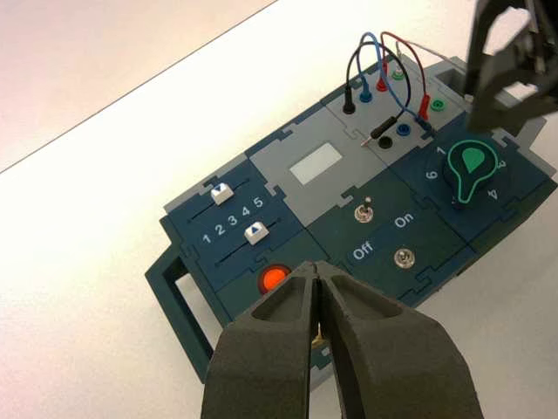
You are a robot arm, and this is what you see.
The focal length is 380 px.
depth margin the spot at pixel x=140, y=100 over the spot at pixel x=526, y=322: 8.8 inches
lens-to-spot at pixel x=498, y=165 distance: 12.6 inches
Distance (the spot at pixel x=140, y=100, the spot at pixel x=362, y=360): 23.3 inches
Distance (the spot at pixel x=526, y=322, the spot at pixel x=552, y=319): 1.0 inches
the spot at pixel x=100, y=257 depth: 18.9 inches
